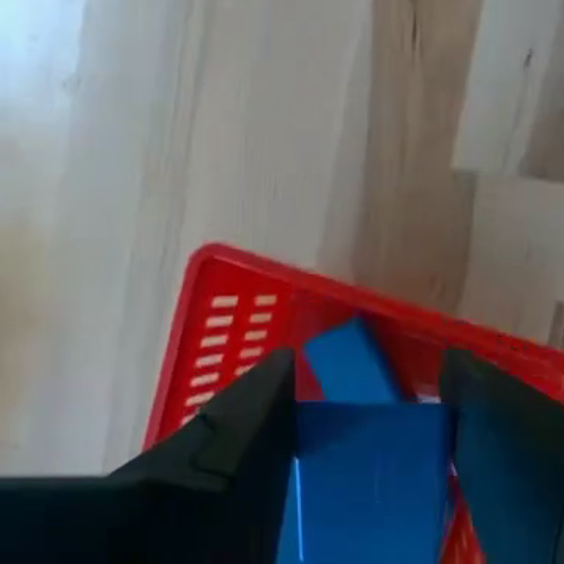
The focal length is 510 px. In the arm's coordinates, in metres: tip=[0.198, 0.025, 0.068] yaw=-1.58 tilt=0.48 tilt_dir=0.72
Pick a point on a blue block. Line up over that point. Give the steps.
Blue block: pixel (369, 471)
Going straight down, the gripper lands at: (372, 374)
Error right in the image ≈ 0.004 m
Error up in the image ≈ -0.015 m
Image right, in the arm's axes = (cos(yaw), sin(yaw)) = (cos(-1.58), sin(-1.58)) = (-0.009, -1.000)
Image up, in the arm's axes = (-sin(yaw), cos(yaw)) = (1.000, -0.009)
Move = error right × image right + error up × image up = 0.004 × (-0.009, -1.000) + (-0.015) × (1.000, -0.009) = (-0.015, -0.004) m
Target = tip + move = (0.198, 0.025) + (-0.015, -0.004) = (0.183, 0.021) m
Length of the move = √((-0.015)² + (-0.004)²) = 0.016 m
Lined up before moving (within 0.02 m)? 0.016 < 0.02, so yes
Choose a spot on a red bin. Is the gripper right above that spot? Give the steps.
Red bin: pixel (230, 319)
Going straight down, the gripper lands at: (372, 374)
Error right in the image ≈ -0.060 m
Error up in the image ≈ 0.008 m
Image right, in the arm's axes = (cos(yaw), sin(yaw)) = (cos(-1.58), sin(-1.58)) = (-0.009, -1.000)
Image up, in the arm's axes = (-sin(yaw), cos(yaw)) = (1.000, -0.009)
Move = error right × image right + error up × image up = -0.060 × (-0.009, -1.000) + 0.008 × (1.000, -0.009) = (0.009, 0.060) m
Target = tip + move = (0.198, 0.025) + (0.009, 0.060) = (0.207, 0.085) m
Length of the move = √(0.009² + 0.060²) = 0.061 m
Lined up (within 0.02 m)? 0.061 ≥ 0.02, so no
